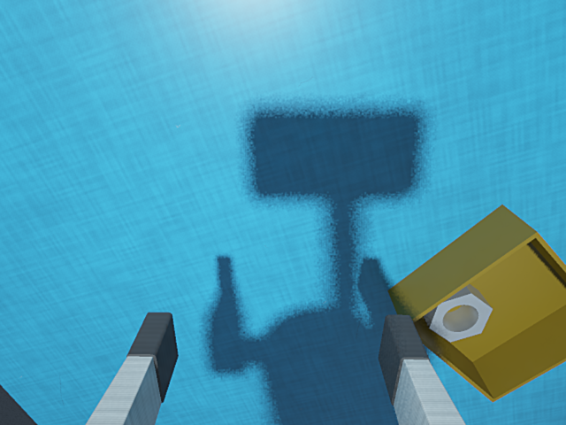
Between pixel (368,354) and pixel (155,84), the more distant from the lens is pixel (368,354).
Going straight from the nut located at (460,317) to the tray located at (512,293) covers 3.6 cm.
The image puts the tray located at (512,293) at a depth of 23.0 cm.
